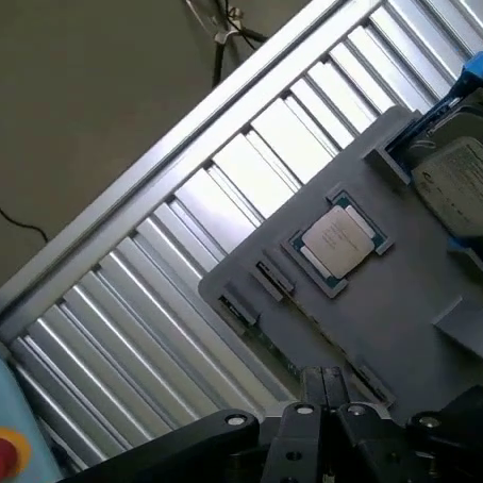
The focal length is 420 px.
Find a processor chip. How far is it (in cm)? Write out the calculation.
Location: (336, 239)
Edges: (317, 220), (359, 262)
Size in pixels = √((359 − 317)² + (262 − 220)²) = 59 px
True size ≈ 4.3 cm
Depth = focal length × true size ÷ size in pixels = 420 × 4.3 ÷ 59 = 30.6 cm
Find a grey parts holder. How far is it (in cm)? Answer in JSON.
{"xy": [365, 321], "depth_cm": 31.9}
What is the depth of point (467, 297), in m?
0.317
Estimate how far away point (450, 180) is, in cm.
24.3
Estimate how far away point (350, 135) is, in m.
0.317
